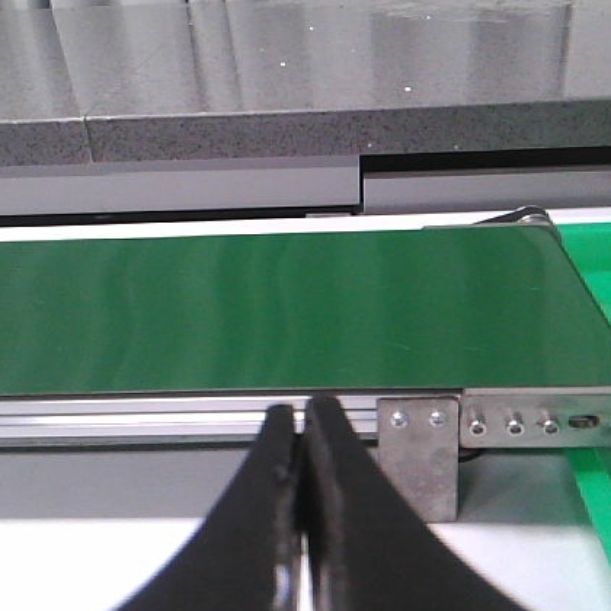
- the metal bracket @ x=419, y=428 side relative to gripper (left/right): right
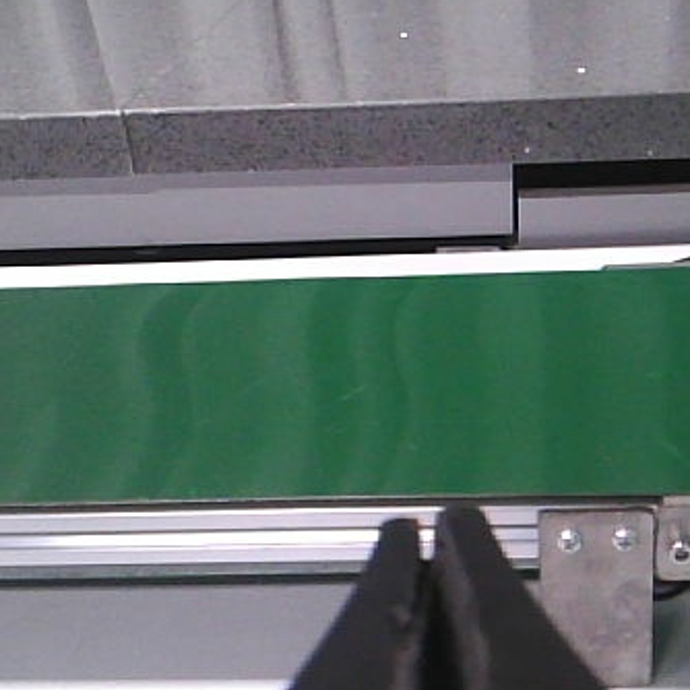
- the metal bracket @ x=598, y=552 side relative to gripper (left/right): right
